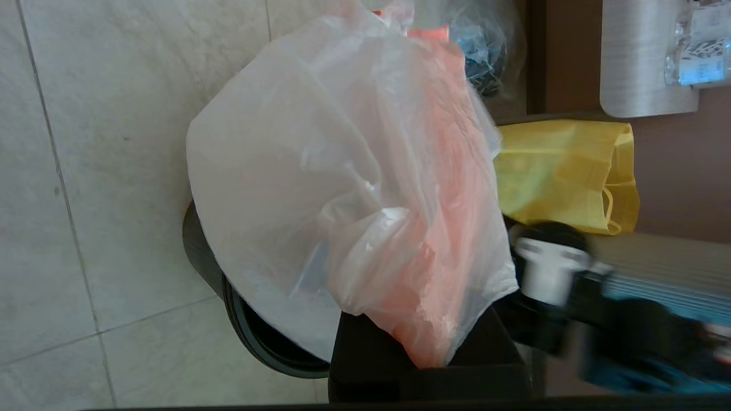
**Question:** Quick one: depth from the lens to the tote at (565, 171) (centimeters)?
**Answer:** 69.2 cm

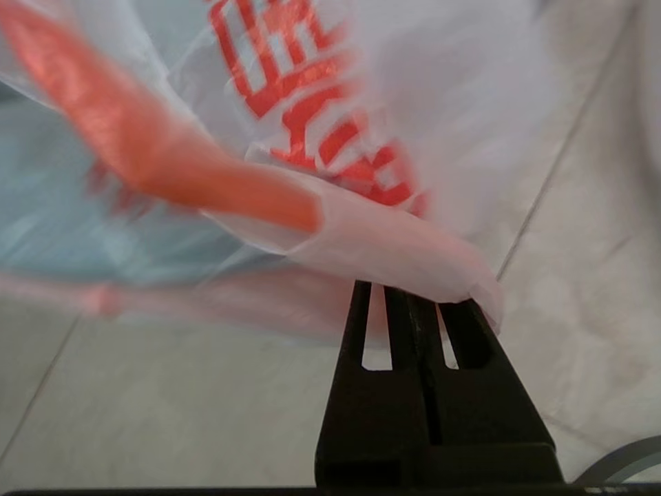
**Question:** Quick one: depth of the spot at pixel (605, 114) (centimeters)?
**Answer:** 33.8 cm

